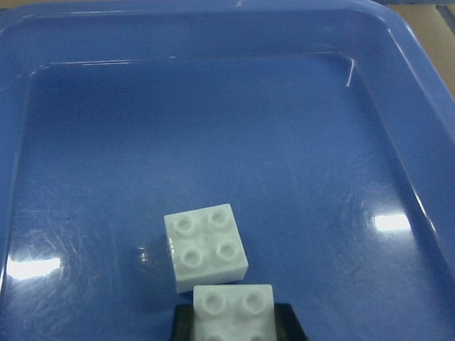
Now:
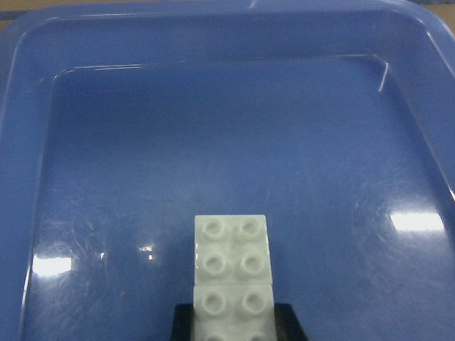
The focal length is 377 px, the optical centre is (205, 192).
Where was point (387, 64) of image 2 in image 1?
[352, 60]
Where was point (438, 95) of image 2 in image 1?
[398, 89]
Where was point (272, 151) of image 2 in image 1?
[241, 143]
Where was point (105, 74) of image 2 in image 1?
[82, 70]
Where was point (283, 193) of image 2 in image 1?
[251, 182]
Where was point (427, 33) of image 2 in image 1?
[388, 31]
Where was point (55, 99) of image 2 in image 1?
[32, 94]
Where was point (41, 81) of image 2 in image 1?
[19, 77]
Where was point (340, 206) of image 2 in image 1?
[305, 194]
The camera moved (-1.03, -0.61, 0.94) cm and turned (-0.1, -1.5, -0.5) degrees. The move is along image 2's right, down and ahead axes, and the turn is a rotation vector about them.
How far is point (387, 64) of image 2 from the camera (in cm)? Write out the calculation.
Match in image 1: (352, 60)
Lens distortion: small
With the camera's turn undone = (352, 60) rotated by (0.1, 1.5, 0.5) degrees = (365, 59)
Parallax in x = 365 - 387 = -22 px
Pixels from centre = 365 - 205 = 160 px
Depth = (focal length · move right - pixels from centre · move ahead) / parallax = (377 · (-1.03) - 160 · 0.94) / (-22) = (-388.31 - 150.4) / (-22) = -538.71 / (-22) = 24.5 cm
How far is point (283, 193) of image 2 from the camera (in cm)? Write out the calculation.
Match in image 1: (251, 182)
Lens distortion: small
With the camera's turn undone = (251, 182) rotated by (0.1, 1.5, 0.5) degrees = (261, 182)
Parallax in x = 261 - 283 = -22 px
Pixels from centre = 261 - 205 = 56 px
Depth = (focal length · move right - pixels from centre · move ahead) / parallax = (377 · (-1.03) - 56 · 0.94) / (-22) = (-388.31 - 52.64) / (-22) = -440.95 / (-22) = 20.0 cm
